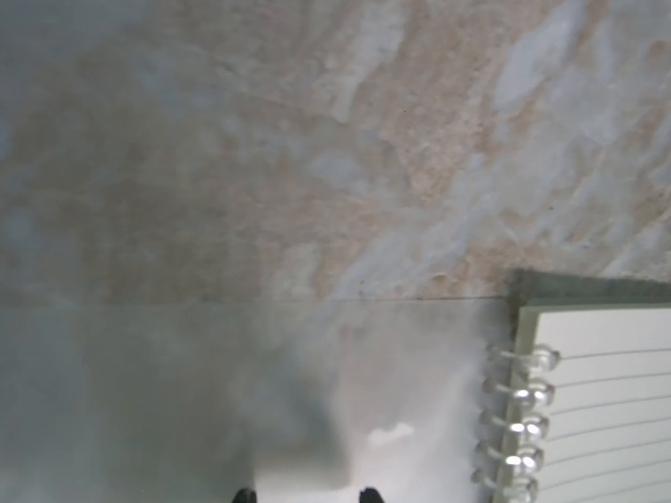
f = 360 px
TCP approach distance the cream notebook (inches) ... 1.3
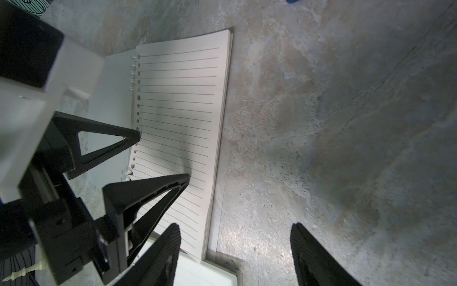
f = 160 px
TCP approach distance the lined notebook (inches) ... 5.4
